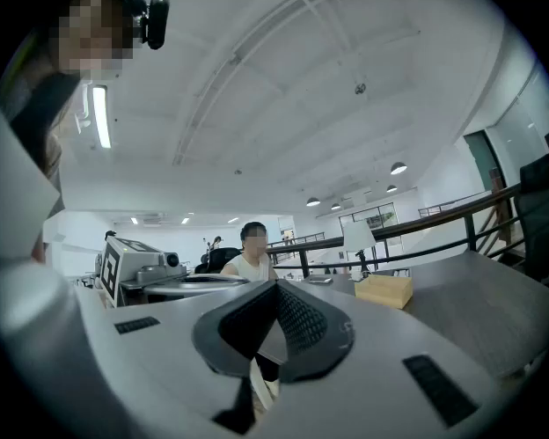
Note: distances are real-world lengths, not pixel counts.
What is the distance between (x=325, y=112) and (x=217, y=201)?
12.059 feet

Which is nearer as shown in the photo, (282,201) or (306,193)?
(282,201)

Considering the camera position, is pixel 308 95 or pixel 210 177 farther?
pixel 210 177

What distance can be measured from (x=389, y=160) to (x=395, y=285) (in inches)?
234.17

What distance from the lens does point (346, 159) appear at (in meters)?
4.131

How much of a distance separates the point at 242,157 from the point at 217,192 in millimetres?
1235

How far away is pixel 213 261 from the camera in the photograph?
1.007 meters

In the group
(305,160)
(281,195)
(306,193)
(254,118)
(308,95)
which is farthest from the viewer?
(306,193)

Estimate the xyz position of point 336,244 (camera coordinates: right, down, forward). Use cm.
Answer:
(49.8, 20.0, 100.2)

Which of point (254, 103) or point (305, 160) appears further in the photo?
point (305, 160)

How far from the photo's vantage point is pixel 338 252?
22.653 ft

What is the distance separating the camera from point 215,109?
198.1 cm

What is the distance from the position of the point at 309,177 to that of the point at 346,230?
471.0 cm

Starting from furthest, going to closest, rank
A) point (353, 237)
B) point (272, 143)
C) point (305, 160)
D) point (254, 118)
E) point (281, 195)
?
1. point (281, 195)
2. point (305, 160)
3. point (272, 143)
4. point (254, 118)
5. point (353, 237)

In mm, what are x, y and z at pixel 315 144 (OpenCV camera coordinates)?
(1180, -2178, 3469)

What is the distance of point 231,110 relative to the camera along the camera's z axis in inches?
83.05

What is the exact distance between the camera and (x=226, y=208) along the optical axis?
3.975 metres

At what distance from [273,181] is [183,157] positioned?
10.071 feet

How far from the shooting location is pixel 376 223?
5726 mm

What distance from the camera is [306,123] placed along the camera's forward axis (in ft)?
8.968

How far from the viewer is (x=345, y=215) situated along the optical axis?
6.518 meters

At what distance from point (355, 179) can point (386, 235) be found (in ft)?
19.063

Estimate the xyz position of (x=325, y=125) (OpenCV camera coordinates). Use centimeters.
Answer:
(125.6, -236.6, 279.7)
